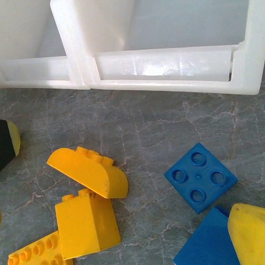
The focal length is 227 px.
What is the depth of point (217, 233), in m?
0.116
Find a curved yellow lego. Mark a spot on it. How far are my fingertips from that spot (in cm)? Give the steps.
Where the fingertips would meet: at (115, 215), depth ≈ 9.3 cm
Curved yellow lego: at (89, 172), depth ≈ 16.3 cm
Ahead = object depth - fingertip depth = 16.3 - 9.3 = 7.0 cm
Right of the fingertips ≈ -1.9 cm
Down from the fingertips ≈ -0.4 cm
Distance = sqrt(ahead^2 + right^2 + down^2) = sqrt(7.0^2 + (-1.9)^2 + (-0.4)^2) = 7.3 cm
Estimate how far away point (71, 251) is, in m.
0.155
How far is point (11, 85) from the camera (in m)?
0.234
